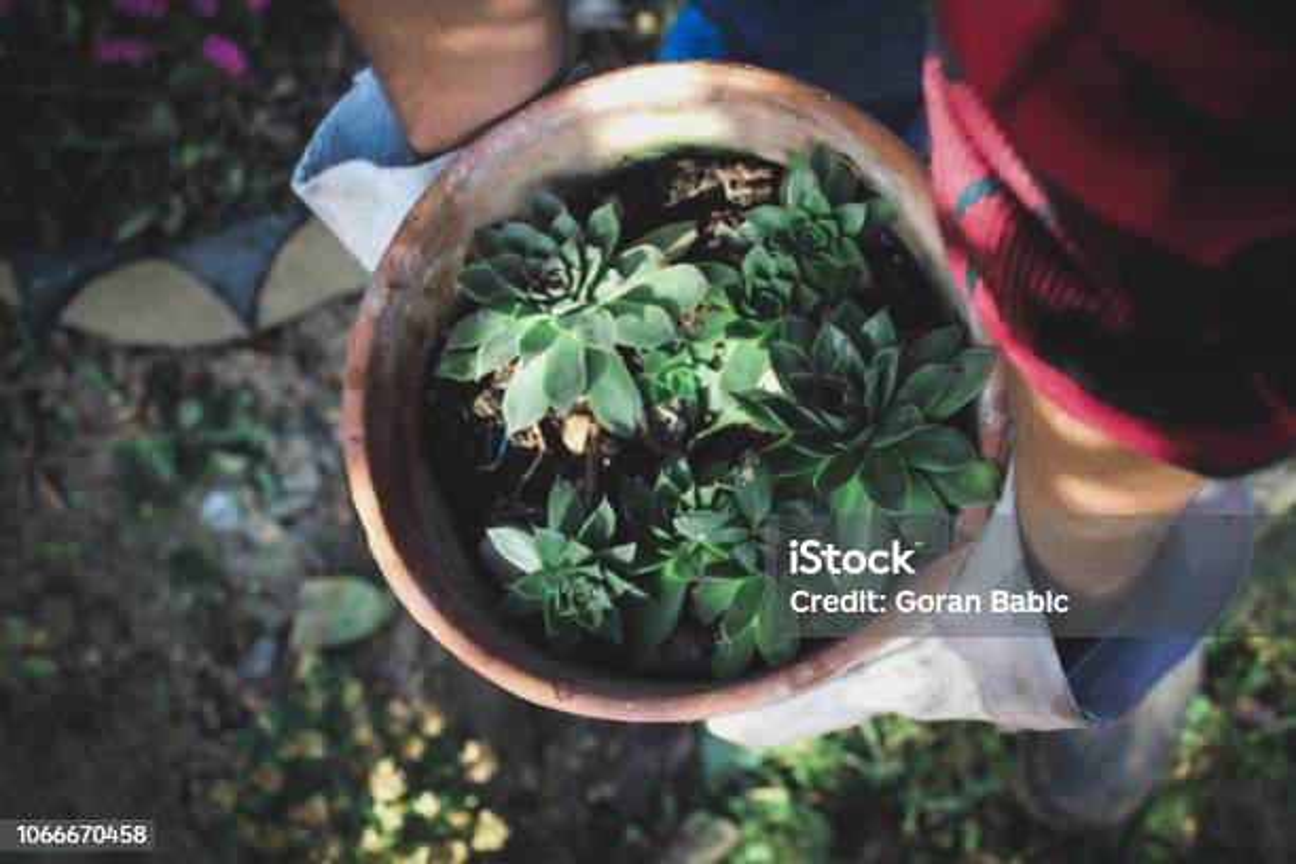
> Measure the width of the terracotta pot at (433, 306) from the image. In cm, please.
29.2
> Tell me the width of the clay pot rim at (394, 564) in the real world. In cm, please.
27.9
